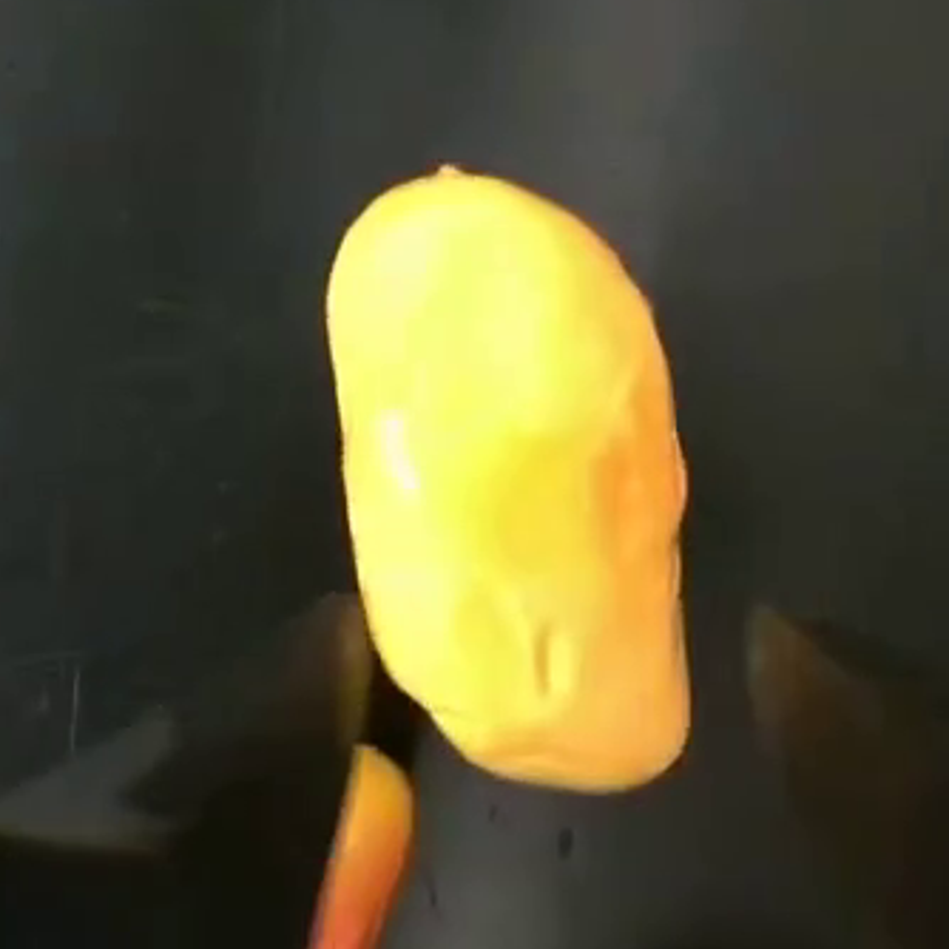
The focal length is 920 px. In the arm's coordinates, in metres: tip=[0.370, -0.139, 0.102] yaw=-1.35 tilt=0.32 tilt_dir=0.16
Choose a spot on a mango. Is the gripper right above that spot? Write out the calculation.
Mango: at (510, 484)
Where the gripper would land: (538, 586)
Gap right in the picture ~ -0.005 m
Gap up in the picture ~ 0.016 m
Picture right, in the arm's axes = (cos(yaw), sin(yaw)) = (cos(-1.35), sin(-1.35)) = (0.219, -0.976)
Picture up, in the arm's axes = (-sin(yaw), cos(yaw)) = (0.976, 0.219)
Move = gap right * picture right + gap up * picture up = -0.005 * (0.219, -0.976) + 0.016 * (0.976, 0.219) = (0.015, 0.008) m
New position = tip + move = (0.370, -0.139) + (0.015, 0.008) = (0.385, -0.131) m
Distance to move = sqrt(0.015**2 + 0.008**2) = 0.017 m
Lined up (within 0.02 m)? 0.017 < 0.02, so yes
